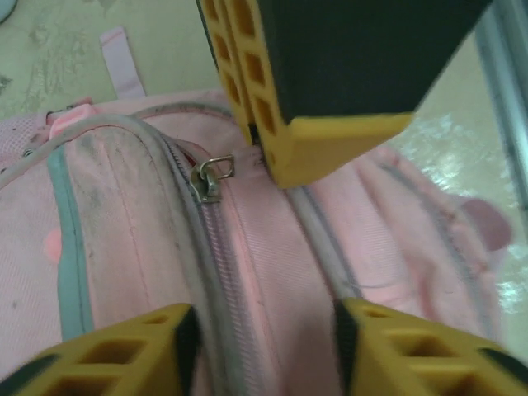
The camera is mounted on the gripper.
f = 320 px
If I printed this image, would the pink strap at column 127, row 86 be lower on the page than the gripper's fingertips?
no

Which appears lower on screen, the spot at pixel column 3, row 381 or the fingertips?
the spot at pixel column 3, row 381

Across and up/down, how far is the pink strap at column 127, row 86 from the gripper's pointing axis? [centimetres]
left by 13.0 cm, up by 3.3 cm

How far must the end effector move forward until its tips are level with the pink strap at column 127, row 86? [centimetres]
roughly 24.3 cm

